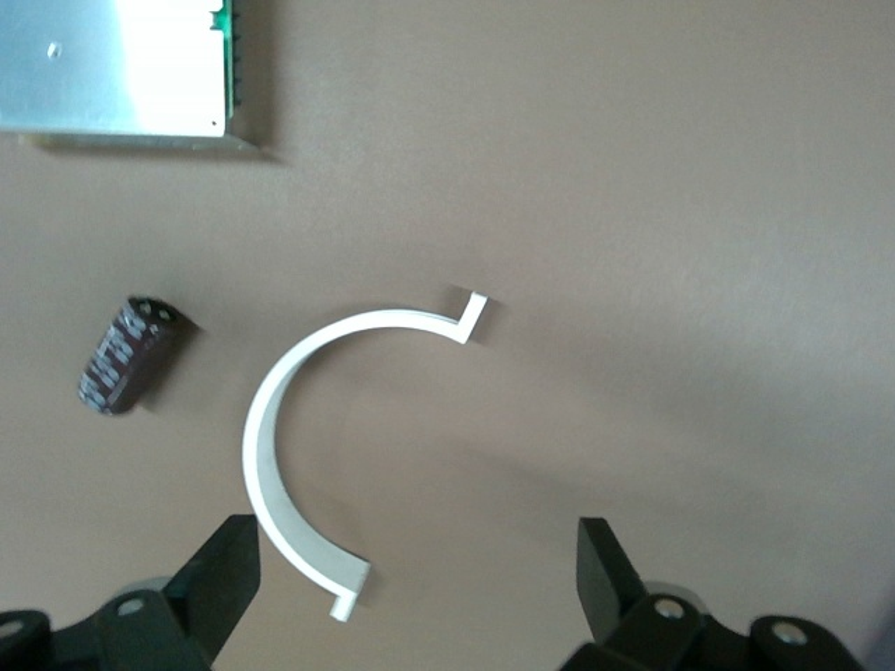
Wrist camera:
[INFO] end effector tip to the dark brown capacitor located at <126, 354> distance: 20.3 centimeters.
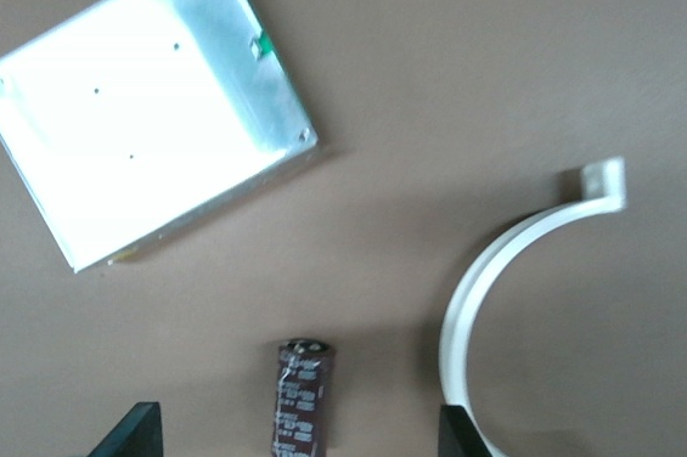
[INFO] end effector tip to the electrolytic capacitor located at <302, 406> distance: 7.2 centimeters.
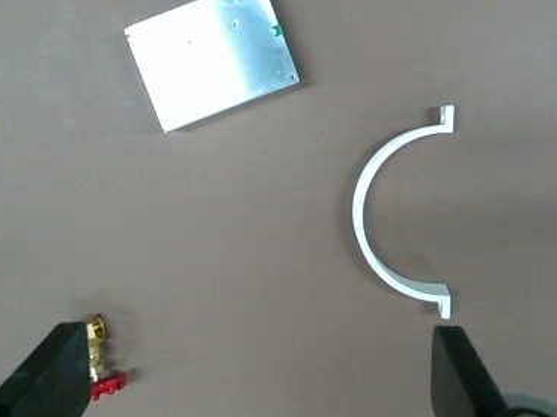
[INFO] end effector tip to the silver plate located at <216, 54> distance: 38.1 centimeters.
